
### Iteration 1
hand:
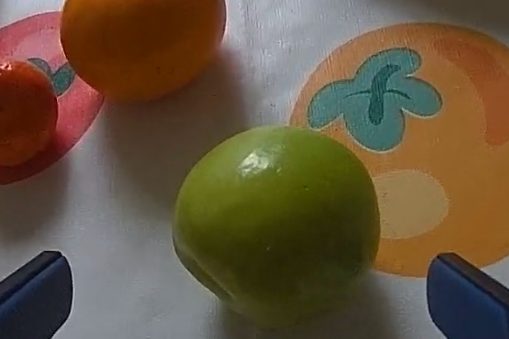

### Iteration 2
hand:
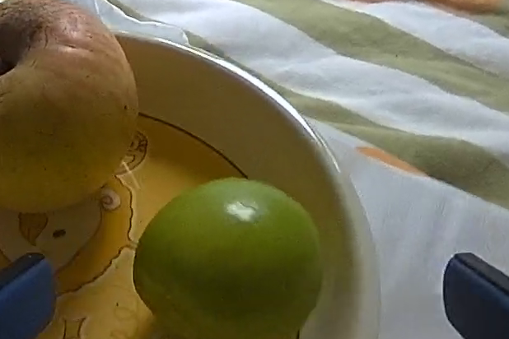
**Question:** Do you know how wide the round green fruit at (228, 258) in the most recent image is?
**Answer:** 2.1 in

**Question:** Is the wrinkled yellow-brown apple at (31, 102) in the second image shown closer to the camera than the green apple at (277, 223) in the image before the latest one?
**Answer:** no

